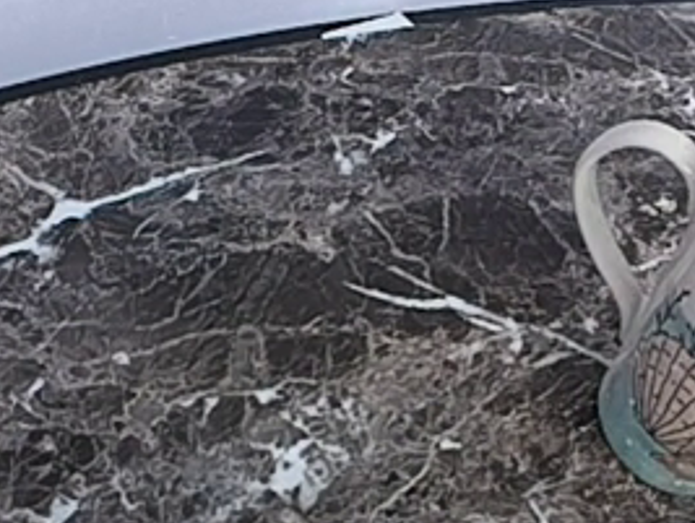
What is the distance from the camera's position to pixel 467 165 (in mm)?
459

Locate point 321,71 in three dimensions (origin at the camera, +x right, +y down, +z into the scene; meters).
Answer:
(-0.014, -0.105, 0.489)

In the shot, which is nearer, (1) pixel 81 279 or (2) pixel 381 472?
(2) pixel 381 472

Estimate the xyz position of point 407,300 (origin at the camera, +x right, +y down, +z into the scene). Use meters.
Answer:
(0.026, 0.017, 0.397)

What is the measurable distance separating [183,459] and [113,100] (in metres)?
0.206

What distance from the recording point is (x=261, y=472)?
0.332 metres

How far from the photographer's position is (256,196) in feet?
1.380

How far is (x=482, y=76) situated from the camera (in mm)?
511

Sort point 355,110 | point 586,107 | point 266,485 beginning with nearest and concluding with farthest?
point 266,485
point 355,110
point 586,107

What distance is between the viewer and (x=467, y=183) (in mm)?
451

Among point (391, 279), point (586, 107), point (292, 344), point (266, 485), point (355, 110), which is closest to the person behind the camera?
point (266, 485)

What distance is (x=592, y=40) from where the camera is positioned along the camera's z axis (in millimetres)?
563

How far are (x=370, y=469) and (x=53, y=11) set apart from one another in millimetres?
287

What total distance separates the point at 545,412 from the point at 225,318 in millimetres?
141

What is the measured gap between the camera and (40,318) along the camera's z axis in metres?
0.359

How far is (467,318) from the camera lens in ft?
1.297

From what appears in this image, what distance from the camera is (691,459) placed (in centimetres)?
32.9

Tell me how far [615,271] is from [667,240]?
12.5 centimetres

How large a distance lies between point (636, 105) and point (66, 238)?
1.119ft

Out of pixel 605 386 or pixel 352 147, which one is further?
pixel 352 147

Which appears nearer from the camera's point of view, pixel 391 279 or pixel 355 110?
pixel 391 279

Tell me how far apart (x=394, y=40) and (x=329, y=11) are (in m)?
0.046

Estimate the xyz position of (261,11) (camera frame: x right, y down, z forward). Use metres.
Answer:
(-0.049, -0.147, 0.511)
